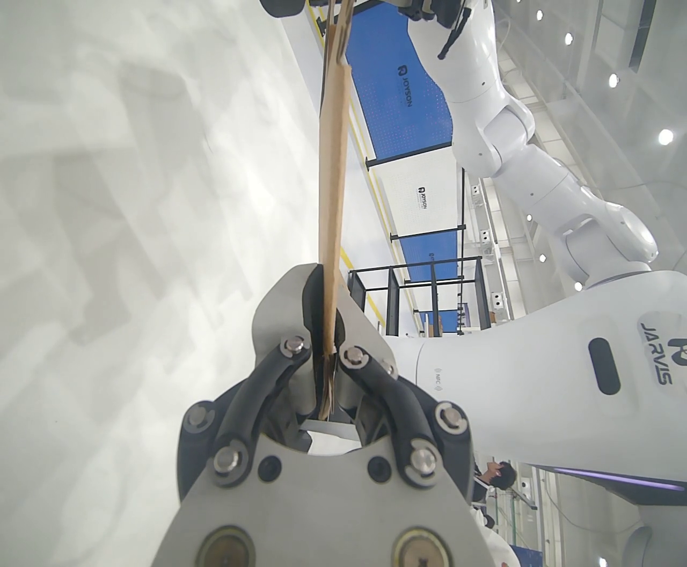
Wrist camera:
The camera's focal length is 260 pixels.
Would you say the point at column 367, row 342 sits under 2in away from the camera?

No

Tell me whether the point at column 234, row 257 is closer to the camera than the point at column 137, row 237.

No

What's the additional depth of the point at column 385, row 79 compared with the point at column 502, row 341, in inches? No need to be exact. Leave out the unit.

84

